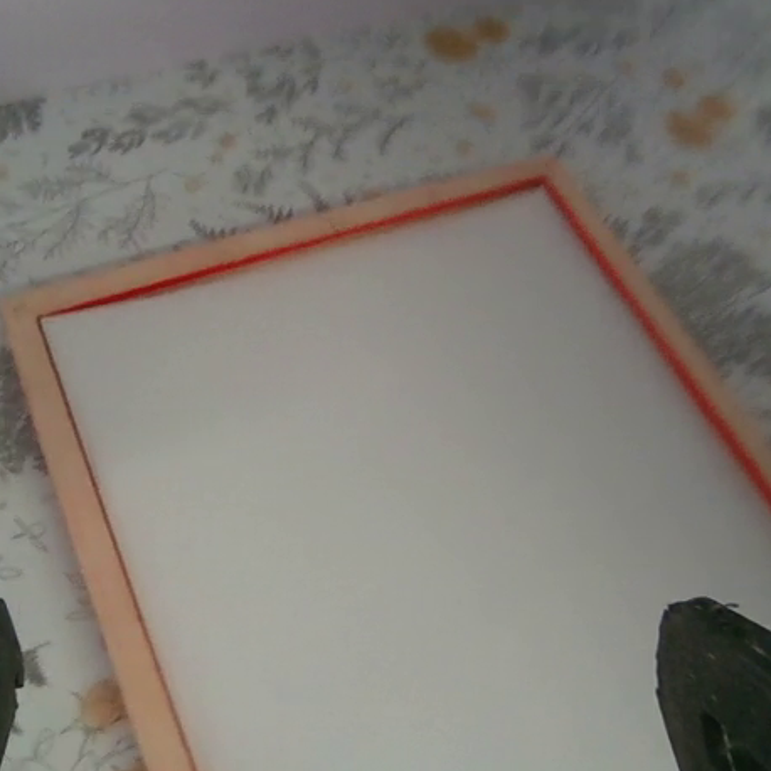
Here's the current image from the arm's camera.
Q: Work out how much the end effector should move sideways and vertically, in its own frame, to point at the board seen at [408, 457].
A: Right 3.9 cm; down 11.7 cm.
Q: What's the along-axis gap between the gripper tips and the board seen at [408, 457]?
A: 24.3 cm.
